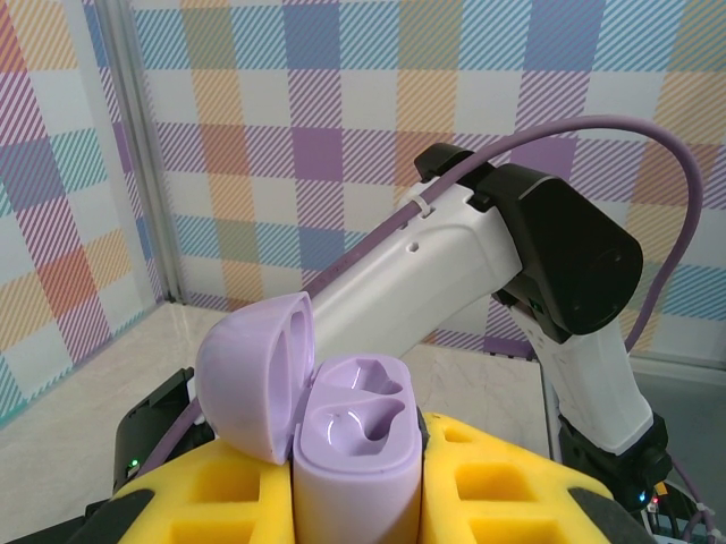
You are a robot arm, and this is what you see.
Give me the depth of the charging case at (354, 435). (in inches)
It's about 2.9 in away.
Depth reading at the lid at (255, 375) (inches)?
It's 2.5 in away.
The lid at (255, 375) from the charging case at (354, 435), distance (inches)?
The distance is about 0.9 in.
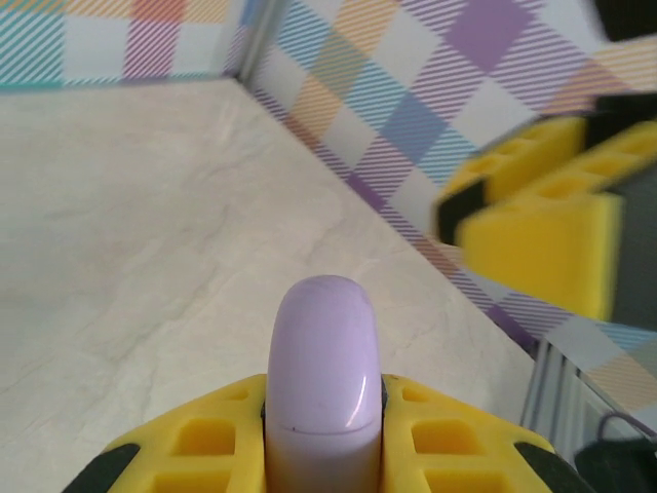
Give me the depth of the glossy charging case at (320, 359). (in inches)
It's about 2.6 in away.
Depth reading at point (65, 17) (inches)?
It's 19.1 in away.
The glossy charging case at (320, 359) from point (509, 107), distance (inches)?
The distance is about 24.7 in.
